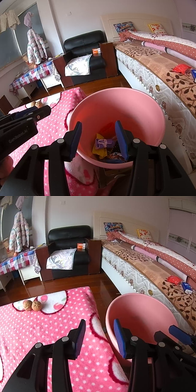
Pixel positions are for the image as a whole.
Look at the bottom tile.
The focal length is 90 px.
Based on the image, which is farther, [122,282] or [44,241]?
[44,241]

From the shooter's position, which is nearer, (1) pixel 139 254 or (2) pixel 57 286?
(1) pixel 139 254

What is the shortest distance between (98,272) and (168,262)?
1022mm

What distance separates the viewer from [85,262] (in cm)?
122.1

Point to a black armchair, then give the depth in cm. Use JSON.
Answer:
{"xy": [69, 246], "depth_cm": 137.5}

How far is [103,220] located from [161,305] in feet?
5.826

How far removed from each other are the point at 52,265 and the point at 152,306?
3.942 ft

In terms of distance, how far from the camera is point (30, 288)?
1.143m

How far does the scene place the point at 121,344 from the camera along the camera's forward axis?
75 mm

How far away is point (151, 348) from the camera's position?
62 millimetres

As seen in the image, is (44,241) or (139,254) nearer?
(139,254)

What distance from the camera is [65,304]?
280 mm

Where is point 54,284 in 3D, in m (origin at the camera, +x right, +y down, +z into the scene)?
(-0.608, -0.130, 1.199)

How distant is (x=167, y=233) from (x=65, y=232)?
2718 millimetres

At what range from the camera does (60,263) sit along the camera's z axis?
1.103m

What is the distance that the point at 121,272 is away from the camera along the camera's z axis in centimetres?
83.7

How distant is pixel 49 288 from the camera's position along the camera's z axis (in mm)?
1147

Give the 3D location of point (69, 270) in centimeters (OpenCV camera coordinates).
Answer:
(-40.3, -33.6, 122.9)

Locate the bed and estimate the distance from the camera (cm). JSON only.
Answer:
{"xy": [153, 268], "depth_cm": 53.3}
